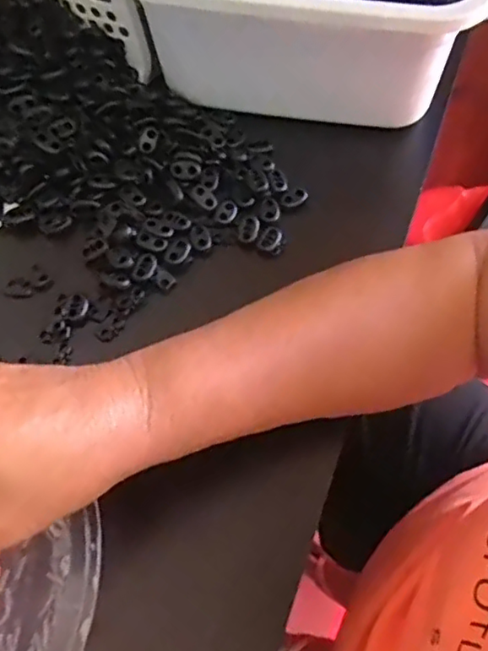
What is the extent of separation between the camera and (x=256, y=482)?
362 mm

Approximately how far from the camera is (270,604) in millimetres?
344

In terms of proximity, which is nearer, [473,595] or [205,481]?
[473,595]

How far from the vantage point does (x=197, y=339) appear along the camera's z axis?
0.308 meters

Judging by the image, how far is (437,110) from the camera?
1.507ft

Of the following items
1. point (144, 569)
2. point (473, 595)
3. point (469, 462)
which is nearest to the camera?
point (473, 595)

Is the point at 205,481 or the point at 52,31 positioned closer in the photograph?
the point at 205,481

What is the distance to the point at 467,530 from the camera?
31.0 centimetres

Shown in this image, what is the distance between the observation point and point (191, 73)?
0.448 meters

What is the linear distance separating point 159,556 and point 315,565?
550 mm

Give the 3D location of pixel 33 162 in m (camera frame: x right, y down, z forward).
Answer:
(-0.146, -0.115, 0.433)

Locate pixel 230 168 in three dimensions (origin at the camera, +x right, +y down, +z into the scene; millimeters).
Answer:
(-10, -116, 442)

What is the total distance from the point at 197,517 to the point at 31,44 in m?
0.350

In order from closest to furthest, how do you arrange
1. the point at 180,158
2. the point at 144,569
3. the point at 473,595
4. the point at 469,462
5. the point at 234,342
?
the point at 473,595, the point at 234,342, the point at 144,569, the point at 180,158, the point at 469,462

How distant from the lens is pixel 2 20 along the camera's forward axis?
44.3 centimetres

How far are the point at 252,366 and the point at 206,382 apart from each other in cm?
2.4

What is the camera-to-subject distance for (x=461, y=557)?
0.949ft

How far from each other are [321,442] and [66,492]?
147 mm

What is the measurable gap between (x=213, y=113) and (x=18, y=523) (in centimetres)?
32.5

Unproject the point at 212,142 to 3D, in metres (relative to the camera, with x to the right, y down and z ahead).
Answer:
(-0.023, -0.137, 0.445)

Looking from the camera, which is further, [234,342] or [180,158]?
[180,158]

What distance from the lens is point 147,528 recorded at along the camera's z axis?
14.13 inches

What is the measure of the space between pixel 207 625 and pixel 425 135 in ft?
1.245
